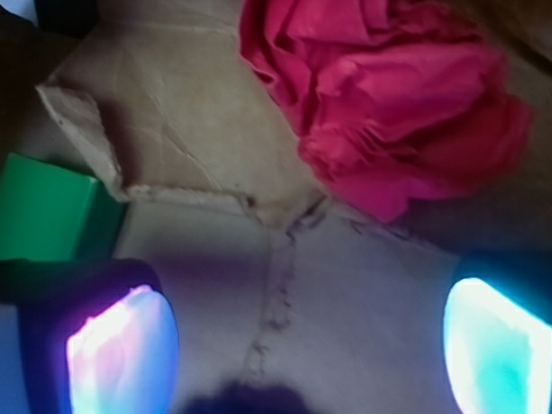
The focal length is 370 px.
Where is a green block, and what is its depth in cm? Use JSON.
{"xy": [52, 212], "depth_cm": 8.8}
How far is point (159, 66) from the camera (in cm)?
10.3
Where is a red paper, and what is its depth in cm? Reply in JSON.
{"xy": [385, 82], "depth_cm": 6.4}
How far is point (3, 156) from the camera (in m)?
0.10
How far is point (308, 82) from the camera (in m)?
0.07
